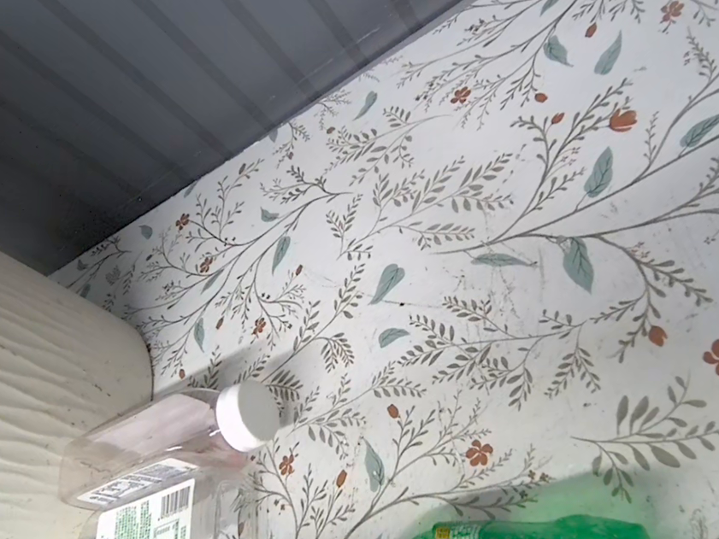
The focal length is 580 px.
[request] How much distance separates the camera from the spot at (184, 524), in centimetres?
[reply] 34.8 centimetres
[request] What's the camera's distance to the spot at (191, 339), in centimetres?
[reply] 49.8 centimetres
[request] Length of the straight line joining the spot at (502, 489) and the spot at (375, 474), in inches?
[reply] 3.2 inches
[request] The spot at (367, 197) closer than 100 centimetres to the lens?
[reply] yes
